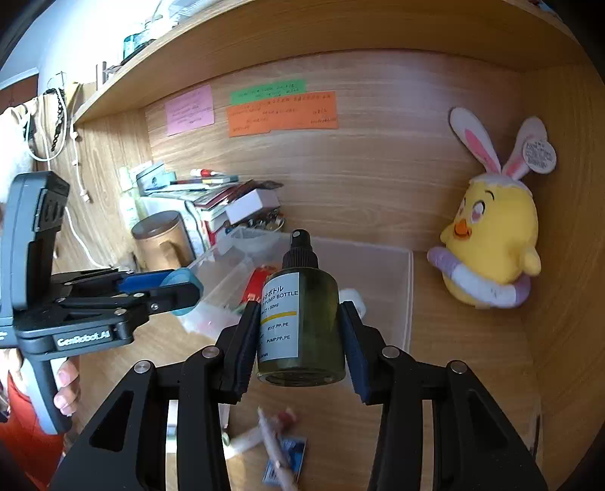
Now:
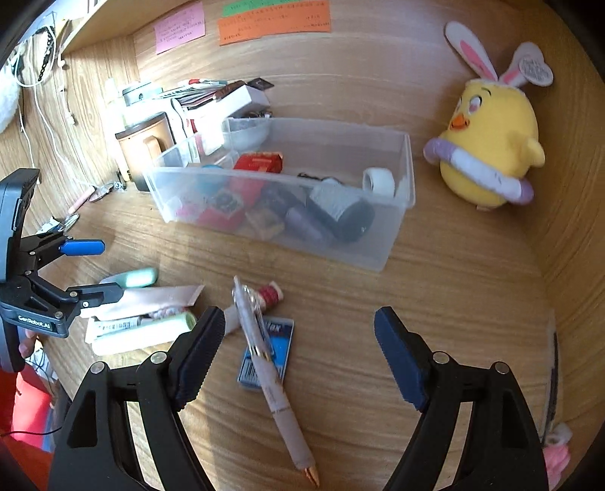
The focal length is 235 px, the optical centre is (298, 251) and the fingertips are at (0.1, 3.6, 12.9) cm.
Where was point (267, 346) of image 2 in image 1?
[284, 457]
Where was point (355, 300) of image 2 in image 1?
[357, 420]
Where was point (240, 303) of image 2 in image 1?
[262, 422]
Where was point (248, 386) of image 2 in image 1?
[271, 485]
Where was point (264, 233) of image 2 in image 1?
[280, 361]
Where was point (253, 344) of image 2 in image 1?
[274, 456]
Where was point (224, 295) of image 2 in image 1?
[248, 413]
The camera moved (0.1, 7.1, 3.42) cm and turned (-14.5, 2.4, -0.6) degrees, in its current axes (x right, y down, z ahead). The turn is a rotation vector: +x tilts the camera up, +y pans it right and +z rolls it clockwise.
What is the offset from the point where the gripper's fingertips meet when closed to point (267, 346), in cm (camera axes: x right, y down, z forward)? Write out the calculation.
In image 1: (284, 457)
Lens distortion: too large to triangulate
Depth ≈ 13.3 cm
Right of the camera ≈ -1.9 cm
Down from the camera ≈ 5.8 cm
Offset = (right, down, depth) - fingertips = (-1.9, 5.8, 13.3) - (0.1, 3.6, 12.9) = (-2.0, 2.2, 0.4) cm
Between the fingers? no
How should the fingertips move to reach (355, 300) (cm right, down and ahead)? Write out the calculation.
In image 1: (357, 420)
Lens distortion: too large to triangulate
Depth ≈ 17.0 cm
Right of the camera ≈ 4.3 cm
Down from the camera ≈ 3.7 cm
Offset = (right, down, depth) - fingertips = (4.3, 3.7, 17.0) - (0.1, 3.6, 12.9) = (4.2, 0.1, 4.1) cm
Between the fingers? no
